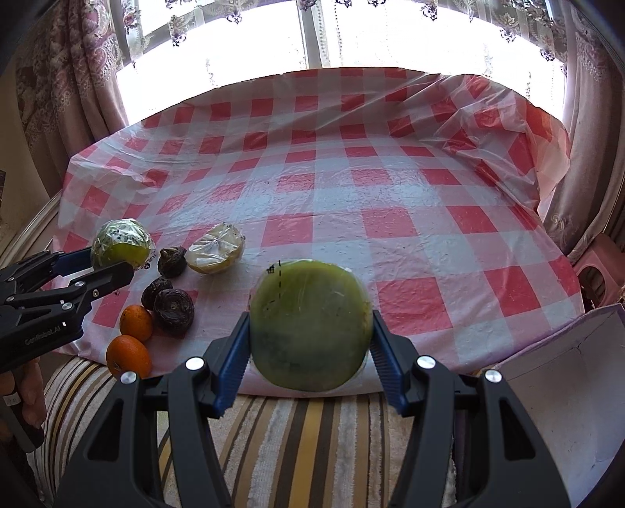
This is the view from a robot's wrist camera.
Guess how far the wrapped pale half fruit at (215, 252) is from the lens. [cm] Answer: It's 22 cm away.
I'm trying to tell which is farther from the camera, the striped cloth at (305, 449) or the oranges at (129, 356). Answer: Farther: the oranges
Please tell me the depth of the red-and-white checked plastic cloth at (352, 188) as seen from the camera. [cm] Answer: That's 32 cm.
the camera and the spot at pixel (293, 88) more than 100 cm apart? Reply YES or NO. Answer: NO.
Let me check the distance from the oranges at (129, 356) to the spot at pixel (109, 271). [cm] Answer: Around 7 cm.
